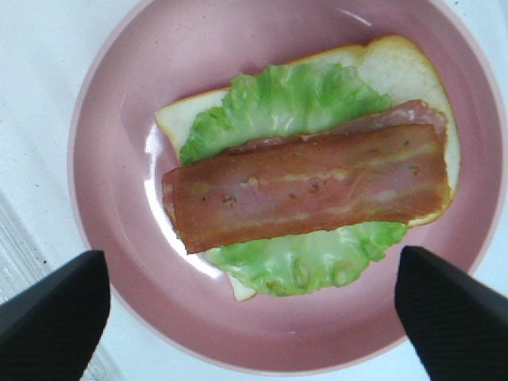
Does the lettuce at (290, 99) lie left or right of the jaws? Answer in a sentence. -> The lettuce at (290, 99) lies to the gripper's right.
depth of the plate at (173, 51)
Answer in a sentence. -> The plate at (173, 51) appears at a camera distance of 7.8 inches.
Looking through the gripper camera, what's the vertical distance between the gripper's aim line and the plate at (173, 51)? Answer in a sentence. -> In the eye-in-hand camera, the up/down gap between the gripper's aim and the plate at (173, 51) is 2.3 inches up.
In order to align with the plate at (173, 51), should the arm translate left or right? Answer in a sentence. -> To grasp the plate at (173, 51), the jaws have to slide left.
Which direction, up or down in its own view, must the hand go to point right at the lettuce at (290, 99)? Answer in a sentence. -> To aim directly at the lettuce at (290, 99), the end effector must shift, in its own camera frame, up.
